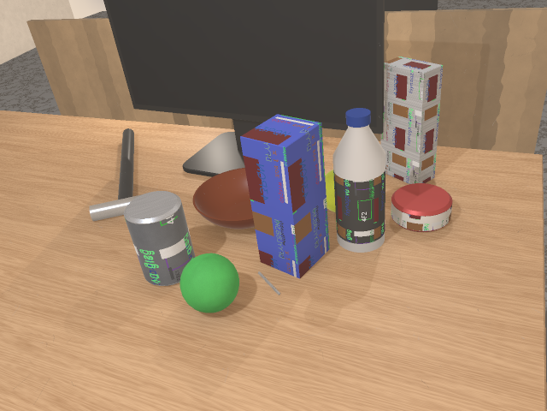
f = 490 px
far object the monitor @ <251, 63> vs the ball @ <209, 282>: the monitor
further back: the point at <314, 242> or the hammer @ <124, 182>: the hammer @ <124, 182>
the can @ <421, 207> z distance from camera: 68.4 cm
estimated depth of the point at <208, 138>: 105.0 cm
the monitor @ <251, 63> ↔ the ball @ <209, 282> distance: 42.2 cm
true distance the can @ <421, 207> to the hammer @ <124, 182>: 50.8 cm
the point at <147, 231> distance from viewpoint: 60.5 cm
